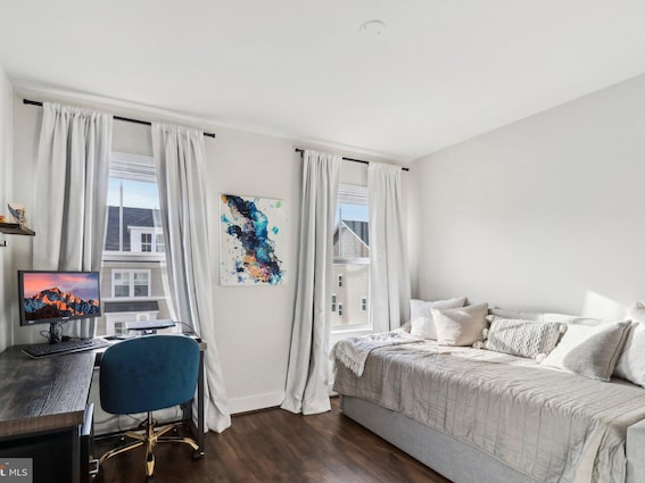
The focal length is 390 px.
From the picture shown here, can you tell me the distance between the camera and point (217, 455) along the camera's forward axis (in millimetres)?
2711

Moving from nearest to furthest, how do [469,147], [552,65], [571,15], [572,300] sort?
1. [571,15]
2. [552,65]
3. [572,300]
4. [469,147]

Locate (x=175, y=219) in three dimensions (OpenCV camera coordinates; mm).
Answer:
(-1163, -171, 3088)

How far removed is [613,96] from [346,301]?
112 inches

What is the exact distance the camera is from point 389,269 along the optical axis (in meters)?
4.20

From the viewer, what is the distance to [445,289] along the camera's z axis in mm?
4123

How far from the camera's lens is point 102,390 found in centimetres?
229

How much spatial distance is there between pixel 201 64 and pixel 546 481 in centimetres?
298

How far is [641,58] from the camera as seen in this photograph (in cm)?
243

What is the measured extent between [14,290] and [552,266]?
12.9ft

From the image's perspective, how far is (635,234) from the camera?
2657mm

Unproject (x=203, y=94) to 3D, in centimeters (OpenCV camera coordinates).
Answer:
(-88, -108, 288)

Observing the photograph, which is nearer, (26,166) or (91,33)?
(91,33)

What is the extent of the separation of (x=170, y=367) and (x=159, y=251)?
3.80ft

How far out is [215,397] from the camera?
10.2ft

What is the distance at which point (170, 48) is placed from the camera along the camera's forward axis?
7.43 ft

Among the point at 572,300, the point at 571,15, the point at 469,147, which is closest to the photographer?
the point at 571,15

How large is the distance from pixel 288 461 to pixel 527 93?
3.11 metres

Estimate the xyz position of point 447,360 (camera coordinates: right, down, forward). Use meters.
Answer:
(0.89, 0.86, 2.82)

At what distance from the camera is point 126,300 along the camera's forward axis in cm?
309

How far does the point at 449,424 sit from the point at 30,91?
11.8 ft

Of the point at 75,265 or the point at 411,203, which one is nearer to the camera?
the point at 75,265
